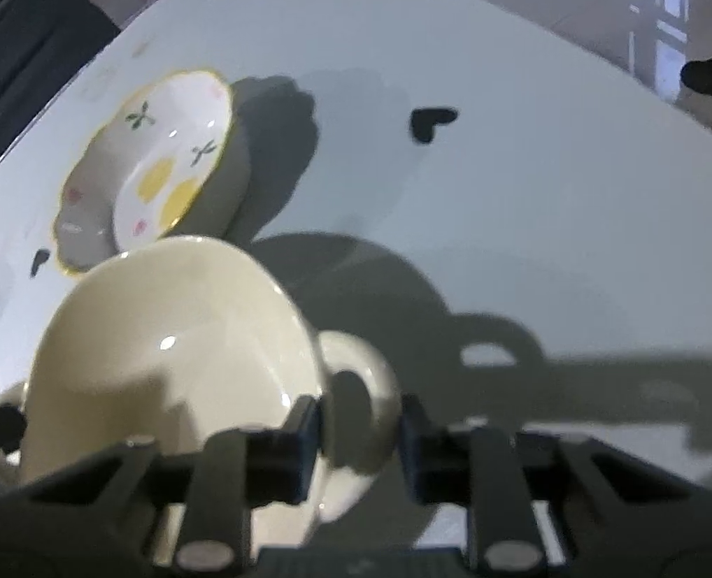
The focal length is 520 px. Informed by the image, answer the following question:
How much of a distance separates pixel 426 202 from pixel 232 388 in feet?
0.433

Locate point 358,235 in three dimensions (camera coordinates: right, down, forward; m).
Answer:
(0.001, -0.027, 0.266)

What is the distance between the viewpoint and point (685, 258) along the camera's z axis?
19.2 cm

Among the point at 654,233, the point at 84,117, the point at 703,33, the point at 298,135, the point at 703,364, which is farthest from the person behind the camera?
the point at 703,33

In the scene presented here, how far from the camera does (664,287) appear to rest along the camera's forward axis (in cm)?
19.2

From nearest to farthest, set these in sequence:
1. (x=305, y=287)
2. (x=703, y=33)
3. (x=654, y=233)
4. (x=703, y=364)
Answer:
(x=703, y=364) < (x=654, y=233) < (x=305, y=287) < (x=703, y=33)

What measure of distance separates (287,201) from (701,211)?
0.219 meters

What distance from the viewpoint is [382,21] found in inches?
13.26

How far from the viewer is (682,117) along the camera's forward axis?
21.7cm

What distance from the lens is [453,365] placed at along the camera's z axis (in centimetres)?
21.8

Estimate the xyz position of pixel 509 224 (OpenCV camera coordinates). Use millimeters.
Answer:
(71, -30, 234)

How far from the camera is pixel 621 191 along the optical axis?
21.6cm

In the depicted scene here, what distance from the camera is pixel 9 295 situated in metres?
0.404

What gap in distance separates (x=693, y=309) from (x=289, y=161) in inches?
9.28

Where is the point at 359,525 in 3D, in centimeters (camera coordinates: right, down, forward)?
(0.1, 9.9, 20.4)

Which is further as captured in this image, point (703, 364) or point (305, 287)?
point (305, 287)

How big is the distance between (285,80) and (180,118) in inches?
3.15

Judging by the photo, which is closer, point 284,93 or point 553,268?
point 553,268

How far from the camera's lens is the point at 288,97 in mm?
338

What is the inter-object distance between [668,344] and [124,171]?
0.355 m

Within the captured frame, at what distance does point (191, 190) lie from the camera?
32.1 centimetres

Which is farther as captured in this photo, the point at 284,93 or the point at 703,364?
the point at 284,93

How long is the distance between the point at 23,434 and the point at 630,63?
4.734ft
